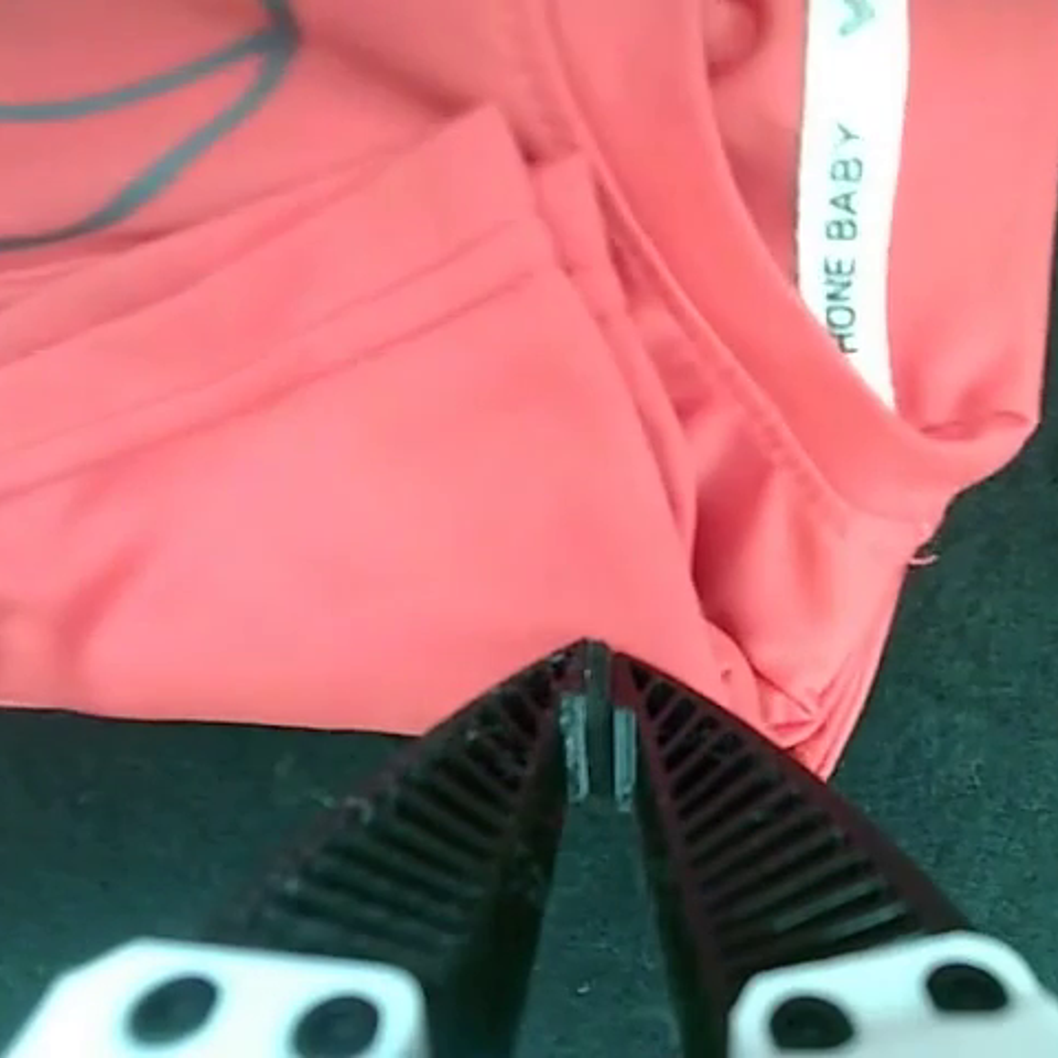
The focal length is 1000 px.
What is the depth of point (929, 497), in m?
0.12
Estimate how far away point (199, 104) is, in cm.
12.6
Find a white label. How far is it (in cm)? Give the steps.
Pixel: (858, 38)
Opposite edges: (799, 199), (894, 203)
Size in the image = √((894 − 799)² + (203 − 199)²) = 95 px
Real size ≈ 1.0 cm
Distance = focal length × real size ÷ size in the image = 1000 × 1.0 ÷ 95 = 10.5 cm
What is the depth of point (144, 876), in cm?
20.0
